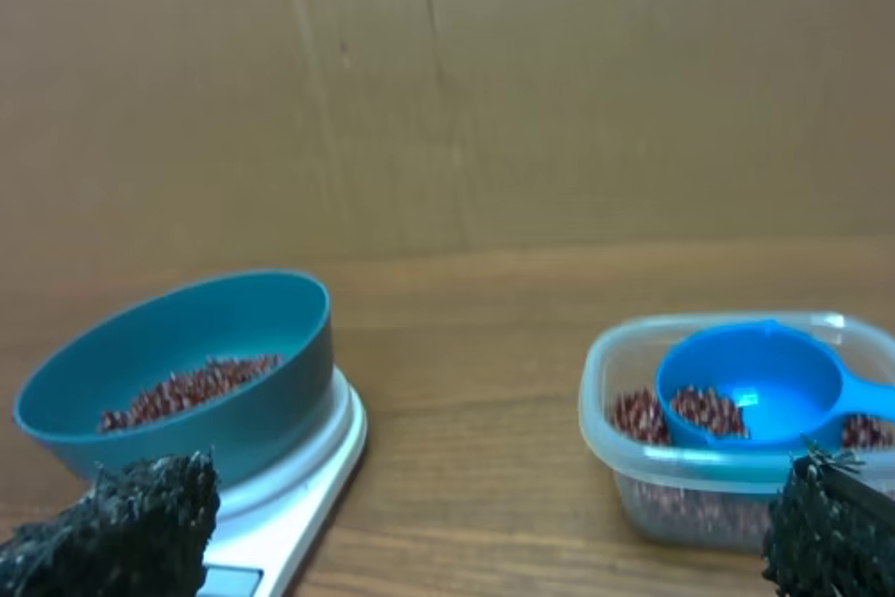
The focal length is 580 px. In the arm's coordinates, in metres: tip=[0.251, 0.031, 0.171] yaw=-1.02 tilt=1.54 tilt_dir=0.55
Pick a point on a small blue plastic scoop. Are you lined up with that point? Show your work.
Small blue plastic scoop: pixel (767, 365)
Going straight down, the gripper lands: below the image
Error right in the image ≈ 0.129 m
Error up in the image ≈ 0.193 m
Image right, in the arm's axes = (cos(yaw), sin(yaw)) = (cos(-1.02), sin(-1.02)) = (0.523, -0.852)
Image up, in the arm's axes = (-sin(yaw), cos(yaw)) = (0.852, 0.523)
Move = error right × image right + error up × image up = 0.129 × (0.523, -0.852) + 0.193 × (0.852, 0.523) = (0.232, -0.009) m
Target = tip + move = (0.251, 0.031) + (0.232, -0.009) = (0.483, 0.022) m
Length of the move = √(0.232² + (-0.009)²) = 0.232 m
Lined up (within 0.02 m)? 0.232 ≥ 0.02, so no
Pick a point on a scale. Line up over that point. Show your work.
Scale: pixel (276, 508)
Going straight down, the gripper lands: below the image
Error right in the image ≈ -0.146 m
Error up in the image ≈ 0.154 m
Image right, in the arm's axes = (cos(yaw), sin(yaw)) = (cos(-1.02), sin(-1.02)) = (0.523, -0.852)
Image up, in the arm's axes = (-sin(yaw), cos(yaw)) = (0.852, 0.523)
Move = error right × image right + error up × image up = -0.146 × (0.523, -0.852) + 0.154 × (0.852, 0.523) = (0.055, 0.205) m
Target = tip + move = (0.251, 0.031) + (0.055, 0.205) = (0.306, 0.236) m
Length of the move = √(0.055² + 0.205²) = 0.212 m
Already lined up (within 0.02 m)? 0.212 ≥ 0.02, so no
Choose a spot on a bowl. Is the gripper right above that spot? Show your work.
Bowl: pixel (247, 313)
Going straight down, the gripper lands: below the image
Error right in the image ≈ -0.198 m
Error up in the image ≈ 0.283 m
Image right, in the arm's axes = (cos(yaw), sin(yaw)) = (cos(-1.02), sin(-1.02)) = (0.523, -0.852)
Image up, in the arm's axes = (-sin(yaw), cos(yaw)) = (0.852, 0.523)
Move = error right × image right + error up × image up = -0.198 × (0.523, -0.852) + 0.283 × (0.852, 0.523) = (0.138, 0.317) m
Target = tip + move = (0.251, 0.031) + (0.138, 0.317) = (0.389, 0.348) m
Length of the move = √(0.138² + 0.317²) = 0.346 m
Lined up (within 0.02 m)? 0.346 ≥ 0.02, so no
